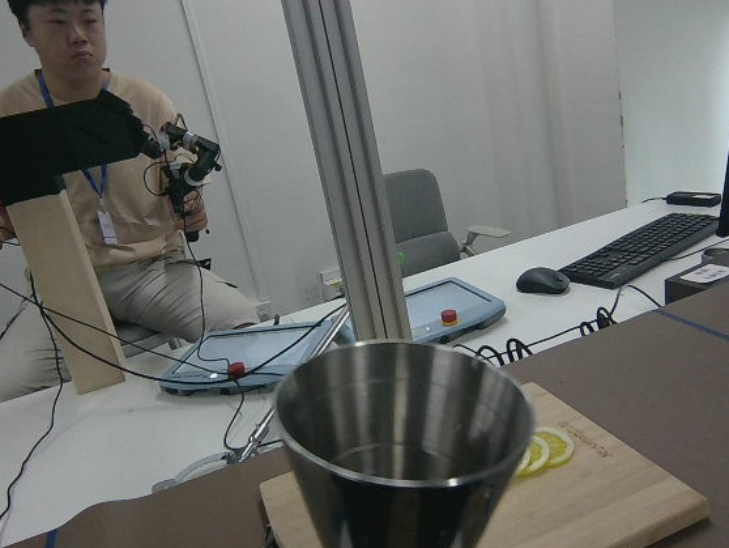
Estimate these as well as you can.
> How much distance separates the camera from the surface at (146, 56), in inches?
Close to 92.5in.
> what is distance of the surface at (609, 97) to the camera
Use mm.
About 2366mm from the camera.
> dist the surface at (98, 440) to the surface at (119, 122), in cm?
It comes to 56.9cm.
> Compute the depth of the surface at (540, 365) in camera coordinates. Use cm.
It's 76.9cm away.
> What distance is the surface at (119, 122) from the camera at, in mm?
Close to 1110mm.
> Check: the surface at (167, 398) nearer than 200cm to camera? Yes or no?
Yes.
